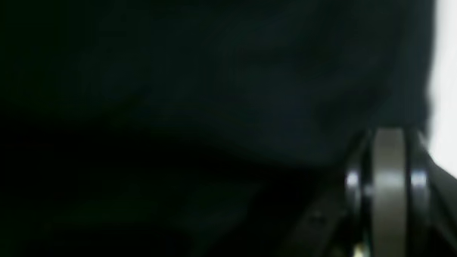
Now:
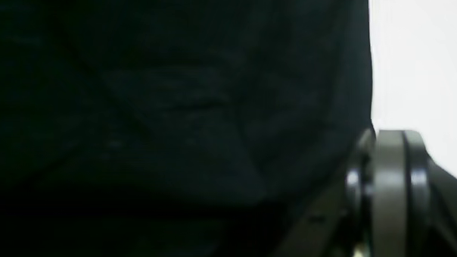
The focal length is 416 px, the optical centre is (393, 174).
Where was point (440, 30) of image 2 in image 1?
out of view
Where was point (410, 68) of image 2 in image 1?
out of view
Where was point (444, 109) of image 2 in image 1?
out of view
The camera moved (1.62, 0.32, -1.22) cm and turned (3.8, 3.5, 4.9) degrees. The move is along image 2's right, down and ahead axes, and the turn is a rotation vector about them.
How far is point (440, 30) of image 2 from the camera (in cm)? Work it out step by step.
Match in image 1: out of view, so can't triangulate
Estimated depth ≈ 32.0 cm
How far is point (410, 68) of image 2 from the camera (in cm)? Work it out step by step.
Match in image 1: out of view, so can't triangulate
Estimated depth ≈ 29.5 cm
